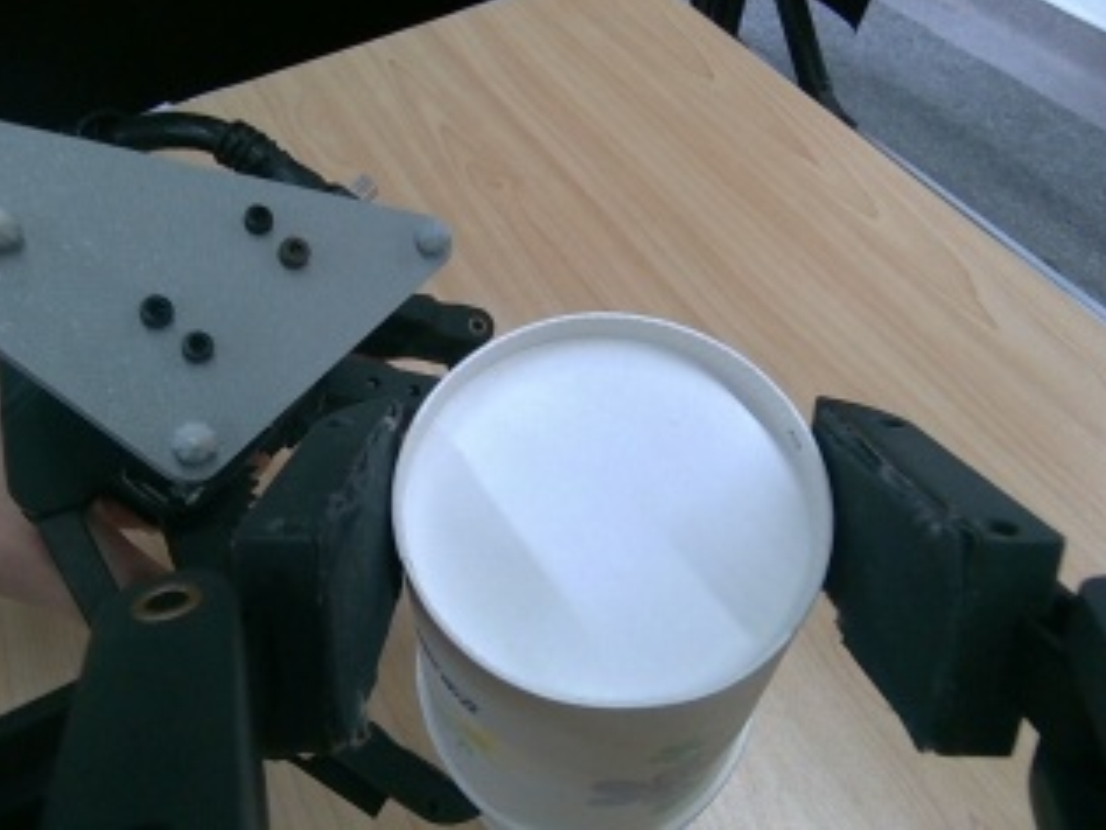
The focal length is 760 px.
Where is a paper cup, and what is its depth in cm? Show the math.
Location: (614, 506)
Endpoints: (407, 572), (824, 572)
Span in the image = 824 − 407 = 417 px
Actual span ≈ 4.4 cm
Depth = focal length × actual span ÷ span in the image = 760 × 4.4 ÷ 417 = 8.0 cm
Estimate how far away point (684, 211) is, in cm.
40.7
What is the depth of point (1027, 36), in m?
1.495
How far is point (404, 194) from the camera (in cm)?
41.7
